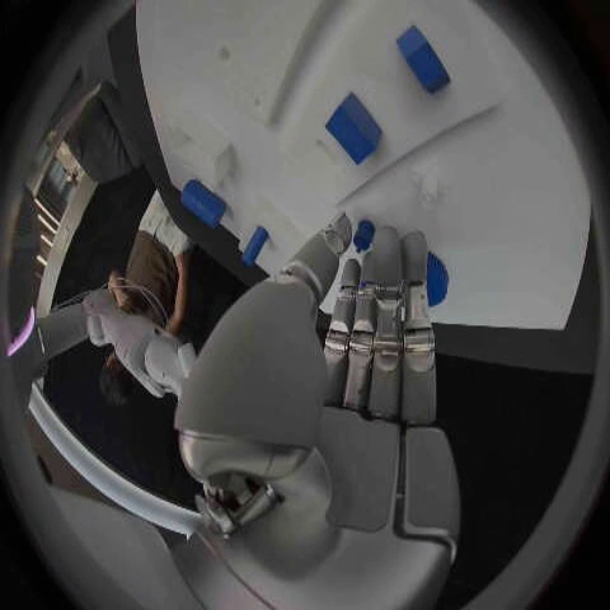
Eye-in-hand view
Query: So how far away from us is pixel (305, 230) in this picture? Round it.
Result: 7 in
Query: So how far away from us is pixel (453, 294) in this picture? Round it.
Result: 5 in
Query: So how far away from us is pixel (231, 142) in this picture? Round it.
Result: 5 in
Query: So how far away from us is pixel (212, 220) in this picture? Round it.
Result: 8 in
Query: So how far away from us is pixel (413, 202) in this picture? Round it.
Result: 3 in
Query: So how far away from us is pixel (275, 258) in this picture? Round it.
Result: 10 in
